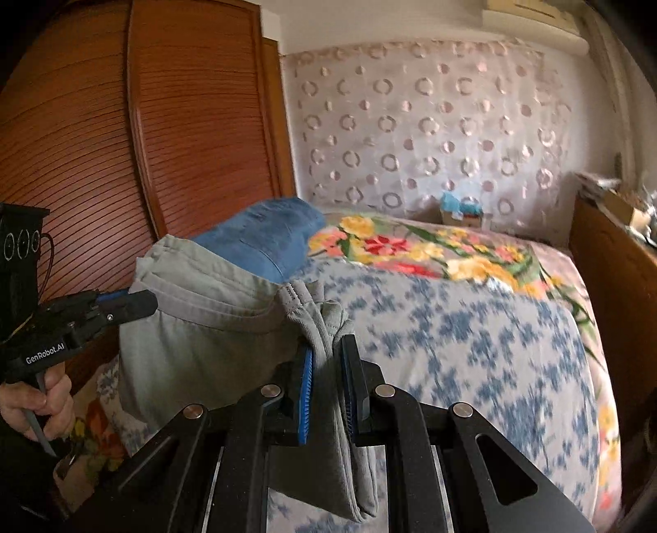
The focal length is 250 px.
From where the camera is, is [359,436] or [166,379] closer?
[359,436]

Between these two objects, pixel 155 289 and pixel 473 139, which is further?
pixel 473 139

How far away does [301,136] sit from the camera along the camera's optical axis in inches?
76.88

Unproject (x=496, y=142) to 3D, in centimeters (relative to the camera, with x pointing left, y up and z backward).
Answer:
(-118.1, 96.8, -127.8)

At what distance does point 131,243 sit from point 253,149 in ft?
2.252

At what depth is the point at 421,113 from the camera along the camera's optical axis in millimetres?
1436

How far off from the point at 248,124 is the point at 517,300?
3.872ft

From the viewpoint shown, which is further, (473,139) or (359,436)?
(473,139)

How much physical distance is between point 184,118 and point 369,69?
4.836 feet

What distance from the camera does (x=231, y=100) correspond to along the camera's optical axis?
843mm

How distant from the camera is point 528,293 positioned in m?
0.696

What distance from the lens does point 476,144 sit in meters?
1.365

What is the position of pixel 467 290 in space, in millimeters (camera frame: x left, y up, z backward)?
(-230, -11, -370)

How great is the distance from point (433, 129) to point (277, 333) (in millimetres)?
1894

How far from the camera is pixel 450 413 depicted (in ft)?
0.215

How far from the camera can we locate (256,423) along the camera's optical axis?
2.47 inches

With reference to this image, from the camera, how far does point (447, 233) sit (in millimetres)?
1125
